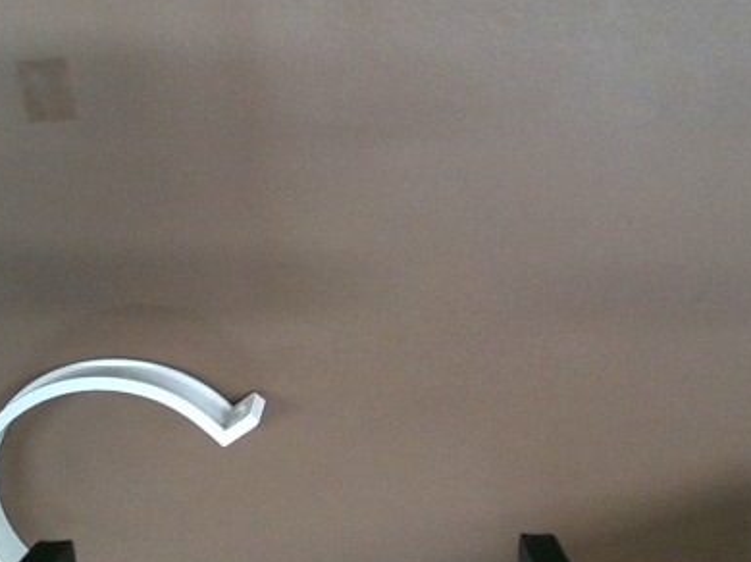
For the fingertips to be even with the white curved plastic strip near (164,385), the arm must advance 22.9 centimetres.
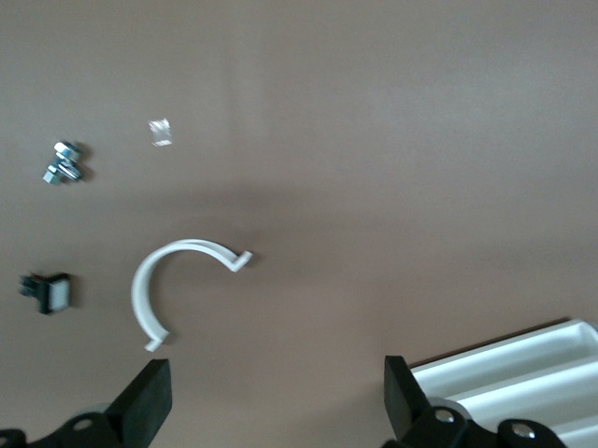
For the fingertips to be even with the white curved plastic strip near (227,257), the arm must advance 30.6 centimetres.
